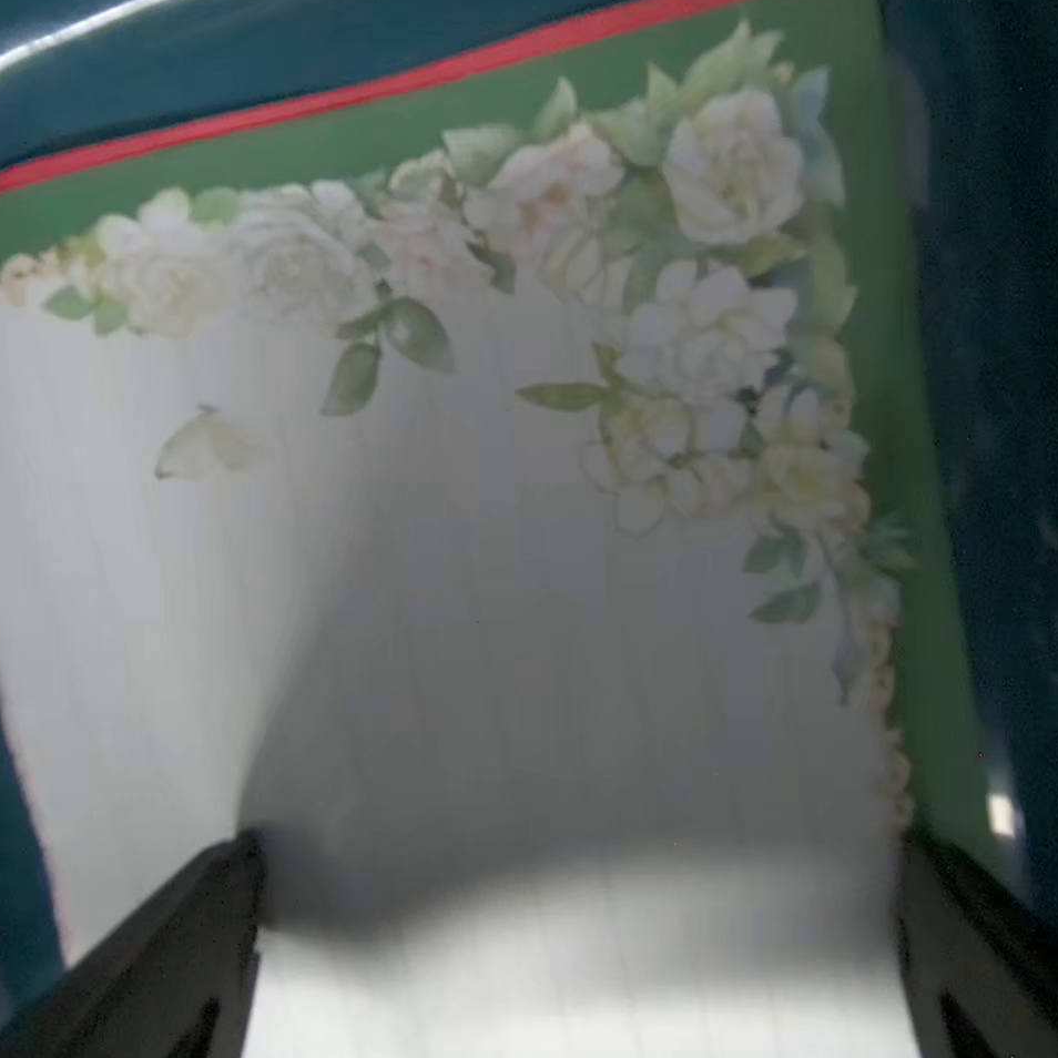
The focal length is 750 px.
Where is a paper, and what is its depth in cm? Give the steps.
Position in the image: (425, 387)
Edge pixels: (15, 763), (939, 525)
Size in the image = √((939 - 15)² + (763 - 525)²) = 954 px
Actual size ≈ 12.2 cm
Distance from the camera = focal length · actual size / size in the image = 750 · 12.2 / 954 = 9.6 cm
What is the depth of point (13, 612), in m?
0.10
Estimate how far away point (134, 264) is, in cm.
9.0
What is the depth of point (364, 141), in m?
0.09
